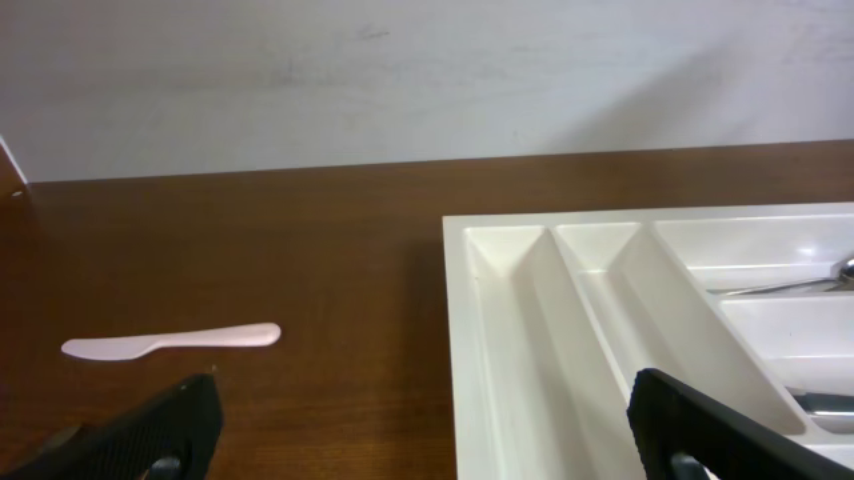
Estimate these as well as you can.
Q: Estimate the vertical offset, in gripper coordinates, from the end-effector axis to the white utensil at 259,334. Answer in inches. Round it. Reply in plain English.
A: For the arm to point straight at the white utensil at 259,334, its up/down shift in gripper coordinates is 6 in down.
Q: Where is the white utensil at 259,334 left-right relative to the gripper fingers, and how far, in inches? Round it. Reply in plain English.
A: Taken left-right from the claw, the white utensil at 259,334 is located 5 in to the left.
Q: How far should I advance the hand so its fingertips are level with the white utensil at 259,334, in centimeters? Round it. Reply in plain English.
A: Along the tool axis, the white utensil at 259,334 sits beyond the tool tip by 20 cm.
